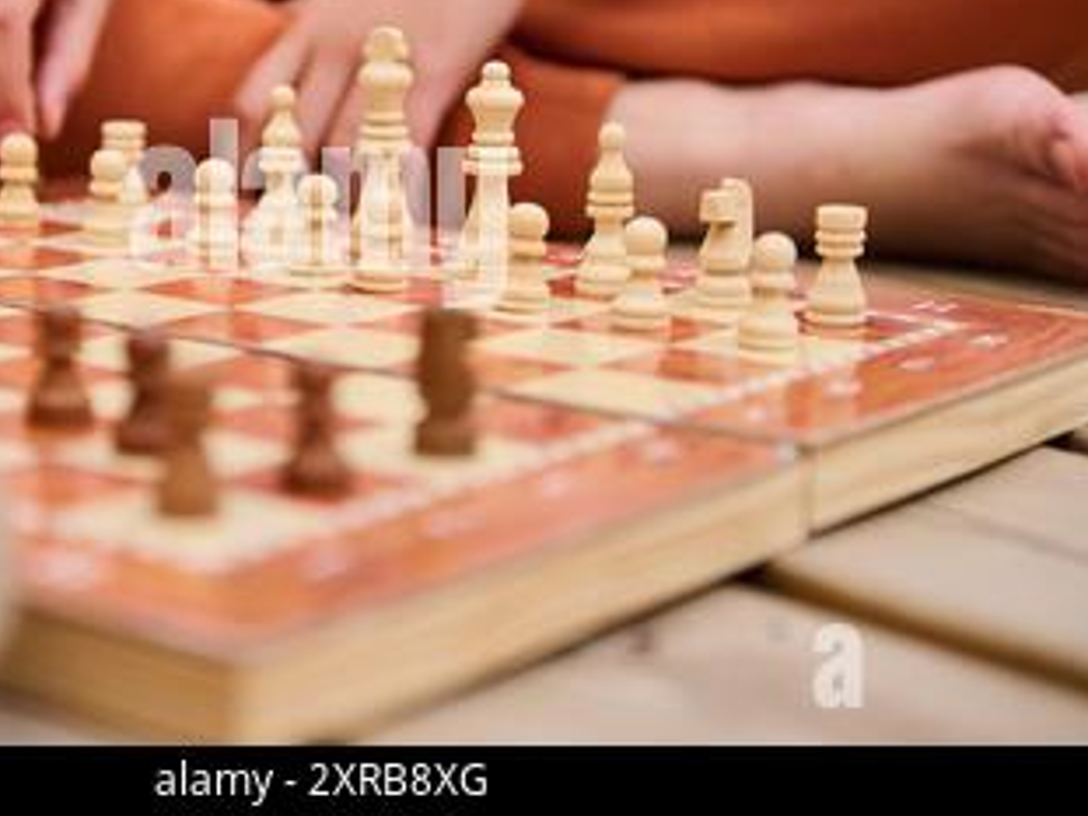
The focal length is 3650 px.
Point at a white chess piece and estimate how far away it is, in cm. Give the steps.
Location: (386, 134)
Opposite edges: (383, 29), (400, 264)
Span in the image = √((400 − 383)² + (264 − 29)²) = 236 px
Real span ≈ 8.0 cm
Depth = focal length × real span ÷ span in the image = 3650 × 8.0 ÷ 236 = 123.7 cm
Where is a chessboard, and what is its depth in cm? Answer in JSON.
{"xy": [407, 523], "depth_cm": 94.5}
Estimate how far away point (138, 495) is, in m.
0.956
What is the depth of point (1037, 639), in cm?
95.4
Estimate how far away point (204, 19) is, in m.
1.444
